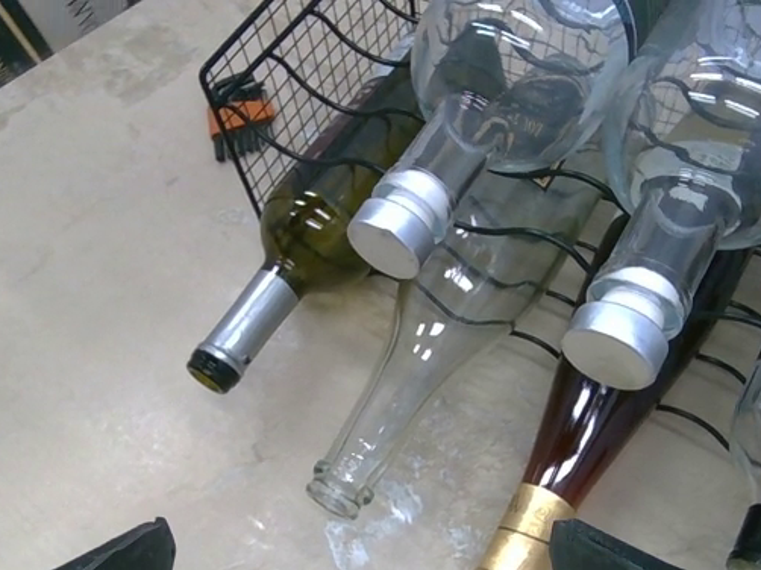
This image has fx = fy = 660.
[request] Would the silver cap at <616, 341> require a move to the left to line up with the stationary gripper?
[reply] yes
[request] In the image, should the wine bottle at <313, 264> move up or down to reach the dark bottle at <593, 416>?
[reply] down
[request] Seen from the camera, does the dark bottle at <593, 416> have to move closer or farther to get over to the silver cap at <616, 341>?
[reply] closer
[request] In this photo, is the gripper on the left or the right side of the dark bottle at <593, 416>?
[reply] left
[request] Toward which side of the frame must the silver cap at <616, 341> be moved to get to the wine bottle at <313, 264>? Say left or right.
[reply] left
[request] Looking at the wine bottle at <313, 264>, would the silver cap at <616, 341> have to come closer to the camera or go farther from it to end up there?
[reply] farther
